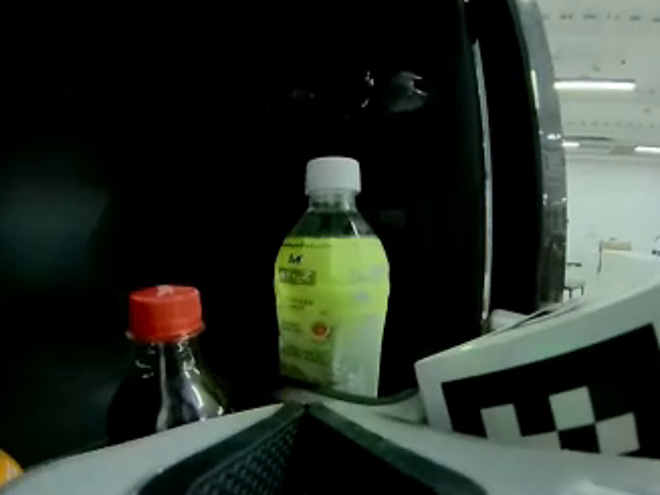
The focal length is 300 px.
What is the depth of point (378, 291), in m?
0.141
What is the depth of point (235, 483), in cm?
6.9
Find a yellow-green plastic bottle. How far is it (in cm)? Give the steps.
Location: (332, 263)
Endpoints: (278, 269), (388, 280)
Apparent span = sqrt((388 - 278)**2 + (280 - 269)**2) = 111 px
Real span ~ 5.3 cm
Distance = focal length * real span / apparent span = 300 * 5.3 / 111 = 14.3 cm
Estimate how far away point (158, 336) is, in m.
0.107
